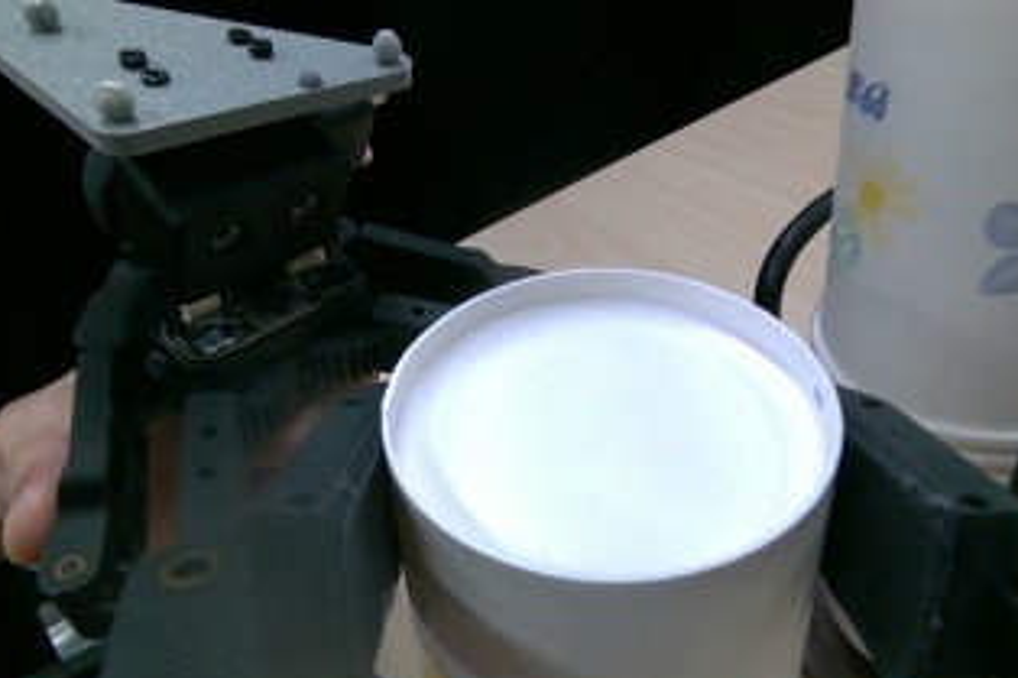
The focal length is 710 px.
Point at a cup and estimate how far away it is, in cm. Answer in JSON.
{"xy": [614, 413], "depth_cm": 8.5}
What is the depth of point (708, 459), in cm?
8.0
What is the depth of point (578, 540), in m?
0.074
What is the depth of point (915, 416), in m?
0.136
